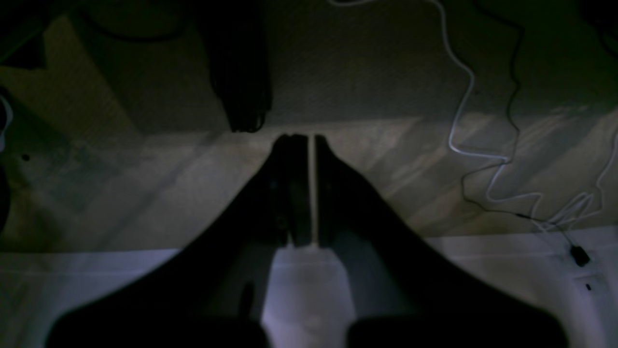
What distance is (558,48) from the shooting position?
59.5cm

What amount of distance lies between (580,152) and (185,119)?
3.948ft

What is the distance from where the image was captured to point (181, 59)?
589 millimetres

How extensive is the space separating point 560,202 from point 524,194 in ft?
0.611

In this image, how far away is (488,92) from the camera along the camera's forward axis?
67.2 centimetres

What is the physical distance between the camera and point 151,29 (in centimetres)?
54.5

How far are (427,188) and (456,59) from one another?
46.5 centimetres

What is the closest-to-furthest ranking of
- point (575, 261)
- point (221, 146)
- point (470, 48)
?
point (470, 48) < point (221, 146) < point (575, 261)

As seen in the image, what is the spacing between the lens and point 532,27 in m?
0.561

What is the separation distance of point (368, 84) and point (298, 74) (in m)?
0.172

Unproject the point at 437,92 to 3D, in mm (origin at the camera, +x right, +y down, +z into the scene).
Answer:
(322, -207, 669)

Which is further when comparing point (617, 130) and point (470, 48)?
point (617, 130)

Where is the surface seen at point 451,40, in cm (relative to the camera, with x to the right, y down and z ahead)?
(31.0, -29.4, 57.8)

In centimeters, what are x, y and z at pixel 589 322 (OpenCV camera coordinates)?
(105.9, 56.1, 97.7)

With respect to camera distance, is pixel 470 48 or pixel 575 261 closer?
pixel 470 48

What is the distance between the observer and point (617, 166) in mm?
882

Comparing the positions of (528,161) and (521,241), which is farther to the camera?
(521,241)

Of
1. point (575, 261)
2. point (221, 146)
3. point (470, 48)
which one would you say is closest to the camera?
point (470, 48)

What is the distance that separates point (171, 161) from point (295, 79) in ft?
1.518

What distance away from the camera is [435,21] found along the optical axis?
1.800 ft

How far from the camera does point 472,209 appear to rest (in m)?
1.037

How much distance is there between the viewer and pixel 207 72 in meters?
0.614

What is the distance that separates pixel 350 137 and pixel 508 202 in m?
0.724
